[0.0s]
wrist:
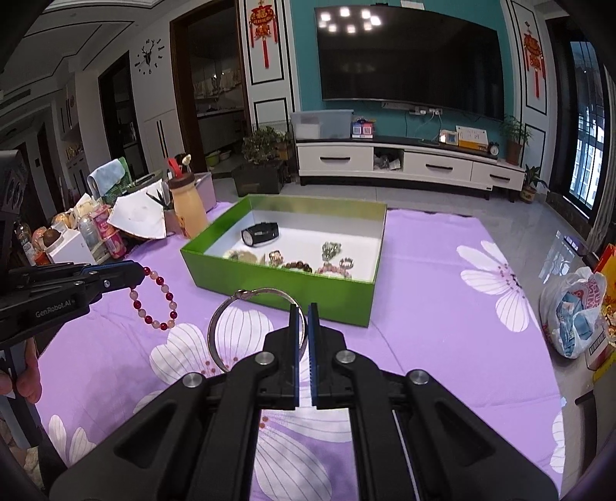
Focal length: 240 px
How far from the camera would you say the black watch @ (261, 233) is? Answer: 18.7 inches
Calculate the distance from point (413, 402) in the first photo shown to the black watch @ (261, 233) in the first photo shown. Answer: 17.4 inches
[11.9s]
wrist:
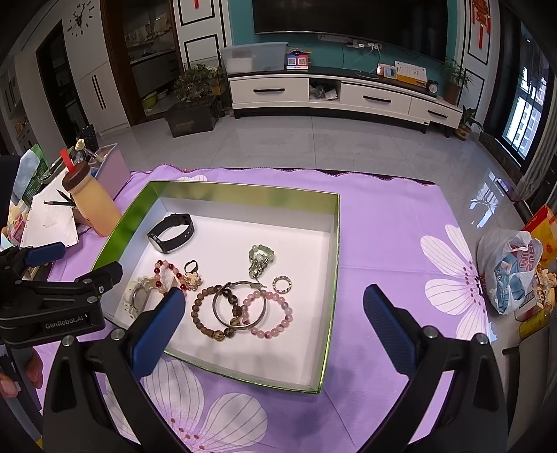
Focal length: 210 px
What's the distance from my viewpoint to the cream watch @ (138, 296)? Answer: 8.5 inches
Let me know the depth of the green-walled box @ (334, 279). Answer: 6.9 inches
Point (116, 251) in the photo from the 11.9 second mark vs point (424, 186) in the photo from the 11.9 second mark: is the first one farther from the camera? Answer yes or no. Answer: no
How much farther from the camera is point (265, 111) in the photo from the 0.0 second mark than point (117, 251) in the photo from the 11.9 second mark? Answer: 66.3 inches
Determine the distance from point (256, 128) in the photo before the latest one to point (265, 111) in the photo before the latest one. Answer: 7.8 inches
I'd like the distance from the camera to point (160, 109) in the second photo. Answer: 86.5 inches
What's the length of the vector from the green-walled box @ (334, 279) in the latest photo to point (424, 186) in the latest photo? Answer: 13.2 inches
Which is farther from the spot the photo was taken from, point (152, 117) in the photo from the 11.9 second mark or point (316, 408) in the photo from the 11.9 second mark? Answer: point (152, 117) in the photo from the 11.9 second mark
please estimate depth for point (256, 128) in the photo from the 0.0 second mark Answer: 80.1 inches
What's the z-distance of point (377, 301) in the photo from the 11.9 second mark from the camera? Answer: 3.6 inches
